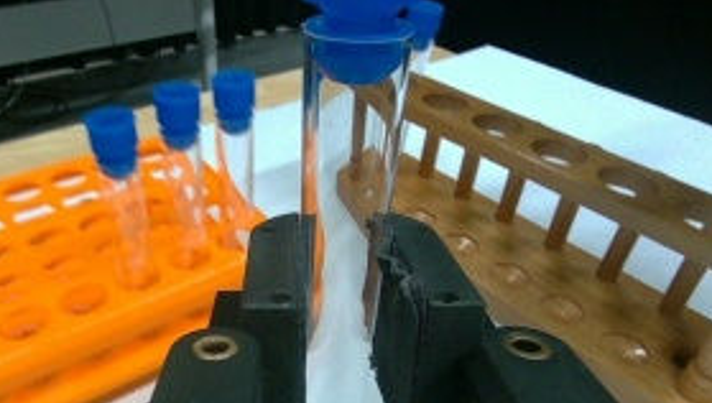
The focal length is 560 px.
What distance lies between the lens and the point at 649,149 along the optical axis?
0.444m

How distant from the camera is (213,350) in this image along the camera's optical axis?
6.9cm

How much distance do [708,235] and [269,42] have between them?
2.400 meters

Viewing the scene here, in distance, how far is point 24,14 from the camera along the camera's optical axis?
143.0 centimetres

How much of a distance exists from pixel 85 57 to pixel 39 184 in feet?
6.708

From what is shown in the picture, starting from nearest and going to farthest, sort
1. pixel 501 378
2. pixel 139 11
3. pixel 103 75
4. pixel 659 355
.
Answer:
pixel 501 378
pixel 659 355
pixel 139 11
pixel 103 75

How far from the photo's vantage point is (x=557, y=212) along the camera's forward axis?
0.978 feet

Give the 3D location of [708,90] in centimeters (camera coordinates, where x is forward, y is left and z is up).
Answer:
(98.1, -56.0, 17.5)

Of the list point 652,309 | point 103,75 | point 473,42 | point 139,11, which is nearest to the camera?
point 652,309

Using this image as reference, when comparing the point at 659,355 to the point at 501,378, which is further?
the point at 659,355

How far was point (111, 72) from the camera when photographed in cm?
206.1

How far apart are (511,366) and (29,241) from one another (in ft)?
0.724

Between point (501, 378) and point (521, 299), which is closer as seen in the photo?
point (501, 378)

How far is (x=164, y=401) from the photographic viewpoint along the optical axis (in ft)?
0.189

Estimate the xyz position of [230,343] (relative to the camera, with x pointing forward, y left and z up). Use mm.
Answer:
(69, 16, -18)

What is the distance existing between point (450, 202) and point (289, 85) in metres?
0.274

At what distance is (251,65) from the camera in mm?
2224

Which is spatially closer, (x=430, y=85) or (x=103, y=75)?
(x=430, y=85)

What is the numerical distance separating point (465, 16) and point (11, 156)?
1.203 metres

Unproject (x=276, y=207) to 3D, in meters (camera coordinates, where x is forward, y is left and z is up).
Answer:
(0.342, 0.050, -0.004)

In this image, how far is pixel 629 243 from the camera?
0.276 metres

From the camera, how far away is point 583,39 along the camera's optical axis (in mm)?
1154

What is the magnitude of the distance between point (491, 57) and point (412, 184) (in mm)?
291
